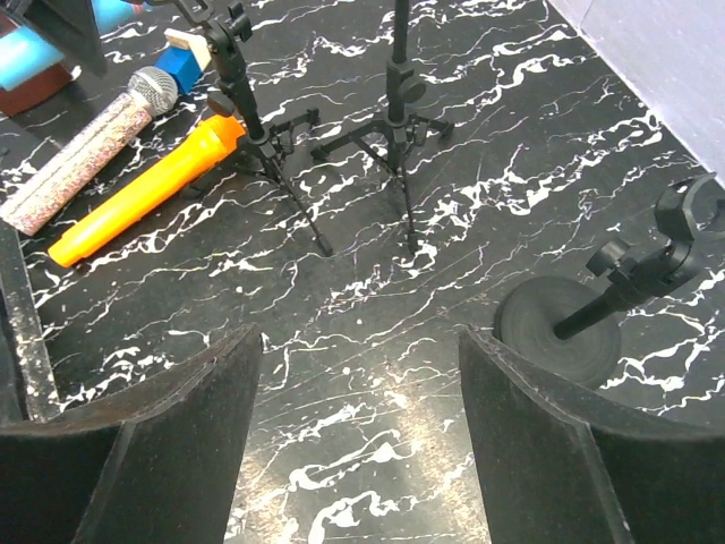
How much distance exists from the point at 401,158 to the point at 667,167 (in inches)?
12.11

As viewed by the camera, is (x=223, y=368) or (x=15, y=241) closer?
(x=223, y=368)

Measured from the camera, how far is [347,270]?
0.454 meters

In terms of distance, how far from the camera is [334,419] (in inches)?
15.89

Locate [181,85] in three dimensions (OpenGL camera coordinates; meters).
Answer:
(-0.216, 0.227, -0.524)

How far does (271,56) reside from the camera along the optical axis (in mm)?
559

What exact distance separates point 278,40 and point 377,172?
239 millimetres

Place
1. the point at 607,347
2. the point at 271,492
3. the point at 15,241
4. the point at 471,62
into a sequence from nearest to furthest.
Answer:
the point at 271,492 < the point at 607,347 < the point at 15,241 < the point at 471,62

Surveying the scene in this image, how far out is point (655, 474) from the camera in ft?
0.166

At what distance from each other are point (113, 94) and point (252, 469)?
0.475m

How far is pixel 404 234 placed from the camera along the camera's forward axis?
18.37 inches

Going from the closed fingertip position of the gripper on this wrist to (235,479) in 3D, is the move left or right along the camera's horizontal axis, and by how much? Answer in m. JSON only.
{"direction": "left", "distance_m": 0.033}

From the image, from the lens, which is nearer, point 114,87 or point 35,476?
point 35,476

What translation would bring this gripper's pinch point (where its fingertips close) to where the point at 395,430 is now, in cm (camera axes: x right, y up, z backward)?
(3.1, -11.8, -25.0)

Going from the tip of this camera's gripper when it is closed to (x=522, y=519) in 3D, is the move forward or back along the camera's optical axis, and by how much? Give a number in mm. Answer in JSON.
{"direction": "back", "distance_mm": 60}

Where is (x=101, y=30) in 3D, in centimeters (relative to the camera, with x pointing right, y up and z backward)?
(-24.1, 22.7, -40.4)

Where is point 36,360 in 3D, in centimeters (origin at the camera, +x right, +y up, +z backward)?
(-32.4, -8.4, -43.6)

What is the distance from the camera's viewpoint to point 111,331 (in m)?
0.440

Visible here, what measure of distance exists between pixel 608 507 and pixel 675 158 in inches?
21.80

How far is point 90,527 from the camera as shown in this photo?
0.200 feet

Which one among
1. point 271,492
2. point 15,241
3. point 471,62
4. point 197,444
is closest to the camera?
point 197,444

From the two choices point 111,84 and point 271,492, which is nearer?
point 271,492

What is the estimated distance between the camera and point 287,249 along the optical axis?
1.523 ft

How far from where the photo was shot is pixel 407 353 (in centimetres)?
42.3

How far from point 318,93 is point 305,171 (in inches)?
4.37

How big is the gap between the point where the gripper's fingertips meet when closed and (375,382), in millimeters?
277
